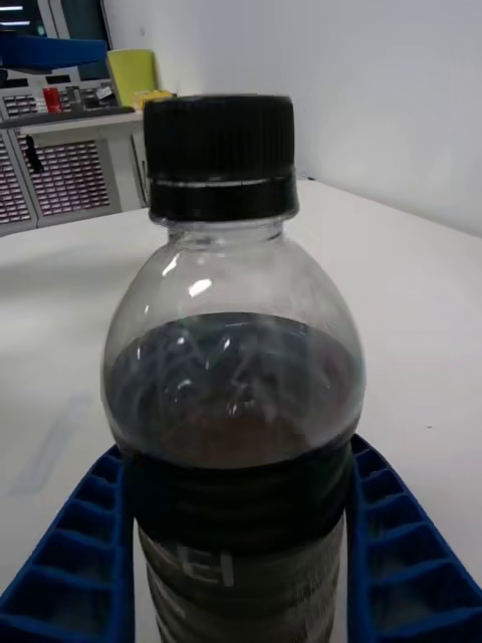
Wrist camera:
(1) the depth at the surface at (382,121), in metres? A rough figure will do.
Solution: 0.60 metres
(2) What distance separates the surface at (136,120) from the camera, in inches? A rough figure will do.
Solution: 52 inches
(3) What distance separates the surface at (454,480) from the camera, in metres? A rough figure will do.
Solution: 0.21 metres
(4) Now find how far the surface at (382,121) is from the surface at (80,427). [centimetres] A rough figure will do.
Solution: 60 centimetres
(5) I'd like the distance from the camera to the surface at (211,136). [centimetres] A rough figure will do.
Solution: 8 centimetres
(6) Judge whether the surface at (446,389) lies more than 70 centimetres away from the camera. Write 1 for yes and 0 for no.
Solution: 0
